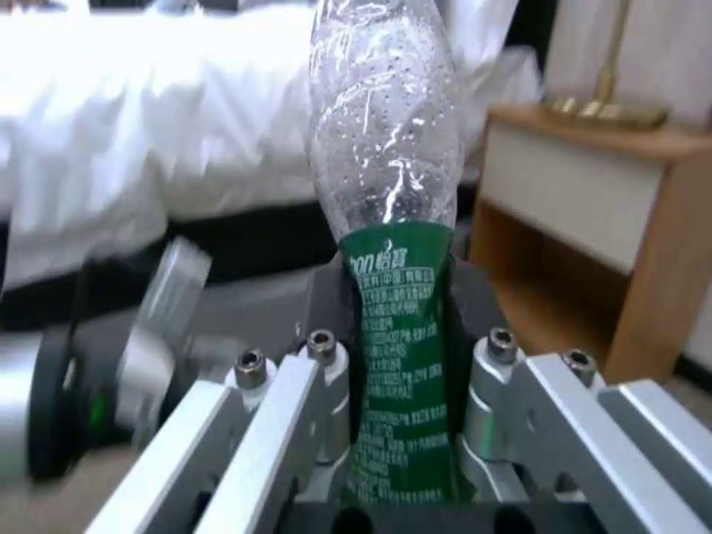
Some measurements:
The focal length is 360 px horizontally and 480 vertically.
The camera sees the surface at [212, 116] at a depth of 61.2 centimetres.
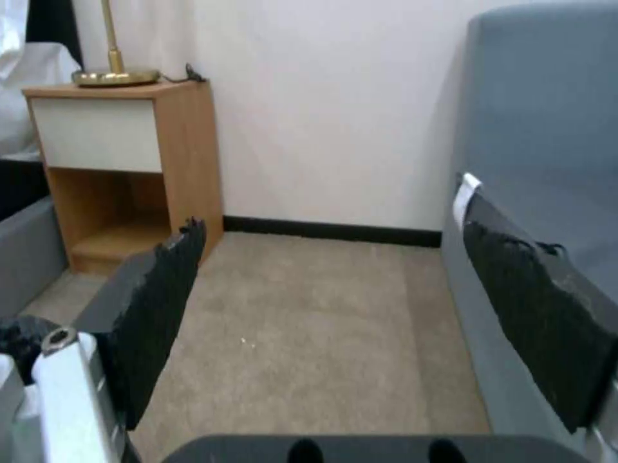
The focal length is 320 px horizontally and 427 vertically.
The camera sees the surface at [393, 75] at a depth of 100.4 centimetres.
